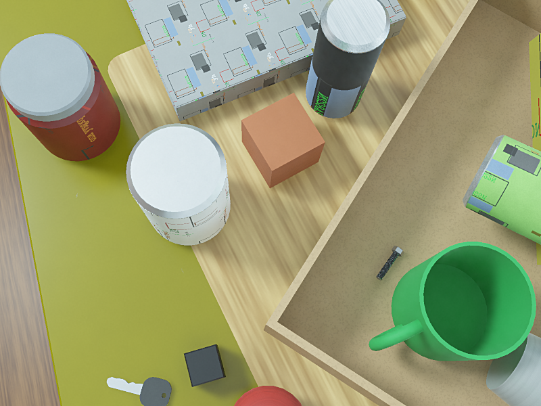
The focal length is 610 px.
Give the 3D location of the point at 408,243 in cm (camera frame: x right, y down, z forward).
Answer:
(12.4, 3.7, 55.1)

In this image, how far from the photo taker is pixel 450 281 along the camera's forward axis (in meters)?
0.54

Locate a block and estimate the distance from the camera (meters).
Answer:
[204, 365], 0.495 meters

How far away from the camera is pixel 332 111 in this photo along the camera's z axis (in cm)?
56.4

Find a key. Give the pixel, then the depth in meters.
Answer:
[145,390], 0.511 meters

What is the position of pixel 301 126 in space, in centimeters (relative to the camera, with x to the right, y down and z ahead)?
(2.7, -6.5, 52.3)

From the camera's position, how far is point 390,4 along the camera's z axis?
1.907 ft

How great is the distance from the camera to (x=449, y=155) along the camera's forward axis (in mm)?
574

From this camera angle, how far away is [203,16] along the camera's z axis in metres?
0.57

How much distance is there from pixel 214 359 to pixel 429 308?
0.19m

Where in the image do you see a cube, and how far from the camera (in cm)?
[281, 140], 52.0 cm

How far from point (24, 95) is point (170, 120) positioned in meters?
0.14

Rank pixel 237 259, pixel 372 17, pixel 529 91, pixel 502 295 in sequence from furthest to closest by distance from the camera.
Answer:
pixel 529 91
pixel 237 259
pixel 502 295
pixel 372 17

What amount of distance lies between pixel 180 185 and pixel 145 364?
0.17m

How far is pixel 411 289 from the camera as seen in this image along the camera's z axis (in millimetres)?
474

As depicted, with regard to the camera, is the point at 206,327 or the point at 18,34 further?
the point at 18,34

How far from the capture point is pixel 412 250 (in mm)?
549

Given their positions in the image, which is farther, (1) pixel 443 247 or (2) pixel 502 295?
(1) pixel 443 247

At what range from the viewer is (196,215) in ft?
1.47

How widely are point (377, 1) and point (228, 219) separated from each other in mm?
224

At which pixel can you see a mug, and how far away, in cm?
[462,305], 53.4 cm
